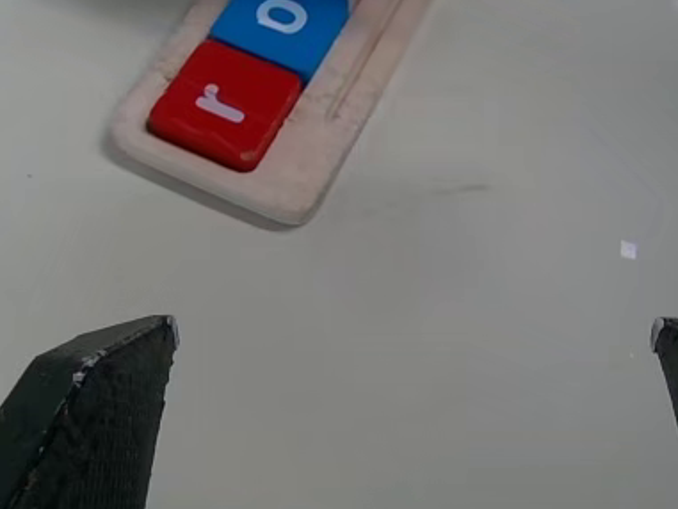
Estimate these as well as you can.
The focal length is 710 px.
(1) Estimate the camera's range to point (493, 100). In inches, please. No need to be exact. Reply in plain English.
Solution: From where the picture was taken, point (493, 100) is about 8 in away.
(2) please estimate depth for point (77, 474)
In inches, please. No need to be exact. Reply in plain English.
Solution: Point (77, 474) has a depth from the camera of 3 in.
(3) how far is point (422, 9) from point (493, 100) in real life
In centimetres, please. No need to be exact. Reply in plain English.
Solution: Measured in 3D, the distance from point (493, 100) to point (422, 9) is 4 cm.
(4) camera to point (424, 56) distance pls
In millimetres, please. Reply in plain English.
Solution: From where the picture was taken, point (424, 56) is about 205 mm away.
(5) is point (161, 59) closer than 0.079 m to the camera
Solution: no
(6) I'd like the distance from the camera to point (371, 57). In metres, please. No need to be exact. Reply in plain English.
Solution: The distance from the camera to point (371, 57) is 0.20 m.
